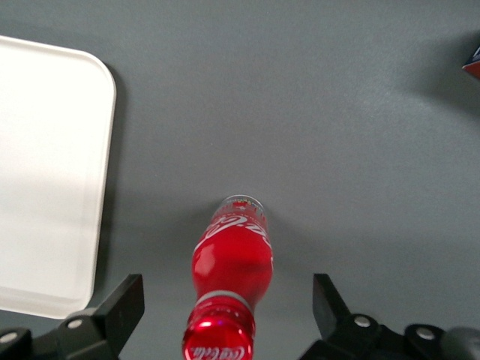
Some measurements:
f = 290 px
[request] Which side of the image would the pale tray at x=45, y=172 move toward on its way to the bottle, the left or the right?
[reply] right
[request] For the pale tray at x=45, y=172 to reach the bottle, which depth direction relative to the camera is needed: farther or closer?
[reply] closer
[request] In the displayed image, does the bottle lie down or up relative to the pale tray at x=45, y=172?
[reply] down
